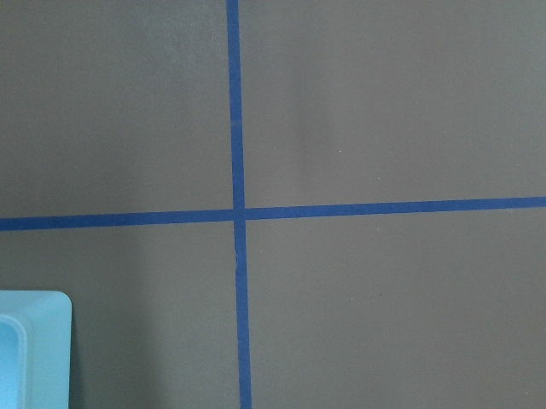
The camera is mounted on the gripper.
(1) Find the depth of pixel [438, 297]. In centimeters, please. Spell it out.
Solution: thirty-seven centimetres
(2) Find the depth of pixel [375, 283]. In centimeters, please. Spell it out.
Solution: thirty-six centimetres
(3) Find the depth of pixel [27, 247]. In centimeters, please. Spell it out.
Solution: thirty-two centimetres
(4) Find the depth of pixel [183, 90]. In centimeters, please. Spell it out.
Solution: thirty-four centimetres
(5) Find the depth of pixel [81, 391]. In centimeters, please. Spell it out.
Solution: thirty-two centimetres
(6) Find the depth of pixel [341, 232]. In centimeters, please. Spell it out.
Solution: thirty-six centimetres
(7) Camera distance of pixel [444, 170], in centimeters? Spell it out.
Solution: thirty-seven centimetres
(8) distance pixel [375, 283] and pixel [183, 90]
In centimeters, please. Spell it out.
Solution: twenty-four centimetres
